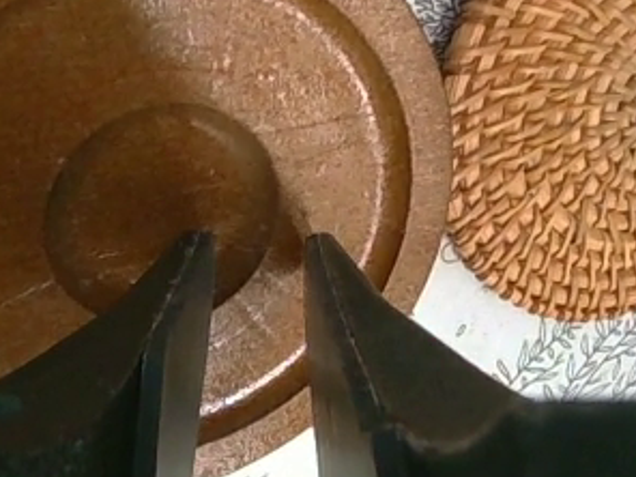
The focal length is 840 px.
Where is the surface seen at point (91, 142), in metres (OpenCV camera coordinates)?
(-0.036, -0.015, 0.130)

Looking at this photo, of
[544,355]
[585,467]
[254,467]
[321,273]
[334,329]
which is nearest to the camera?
[585,467]

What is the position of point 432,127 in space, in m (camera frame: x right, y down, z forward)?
(0.021, -0.021, 0.154)

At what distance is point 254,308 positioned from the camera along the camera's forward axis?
15.6 centimetres

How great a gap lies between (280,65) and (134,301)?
0.164ft

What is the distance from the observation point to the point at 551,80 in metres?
0.166

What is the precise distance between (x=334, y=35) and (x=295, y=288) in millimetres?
48

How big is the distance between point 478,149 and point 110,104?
0.074 metres

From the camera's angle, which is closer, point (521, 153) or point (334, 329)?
point (334, 329)

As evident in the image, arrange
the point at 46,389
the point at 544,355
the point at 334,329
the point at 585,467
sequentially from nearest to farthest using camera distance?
the point at 585,467 < the point at 46,389 < the point at 334,329 < the point at 544,355

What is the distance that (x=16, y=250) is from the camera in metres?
0.132

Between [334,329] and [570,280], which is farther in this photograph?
[570,280]

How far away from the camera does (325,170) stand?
5.87 inches

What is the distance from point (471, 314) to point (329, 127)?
6.7cm

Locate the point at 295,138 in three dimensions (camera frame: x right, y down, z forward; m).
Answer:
(-0.004, -0.017, 0.144)

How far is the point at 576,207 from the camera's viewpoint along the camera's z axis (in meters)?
0.183

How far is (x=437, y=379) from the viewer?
0.279ft

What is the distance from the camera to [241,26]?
0.430 ft

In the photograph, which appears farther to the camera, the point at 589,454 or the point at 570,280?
the point at 570,280

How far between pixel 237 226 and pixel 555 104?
0.070 m

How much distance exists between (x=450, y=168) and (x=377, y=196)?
1.6 cm

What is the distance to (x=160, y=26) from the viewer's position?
12.6 cm

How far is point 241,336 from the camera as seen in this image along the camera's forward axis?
0.516 feet
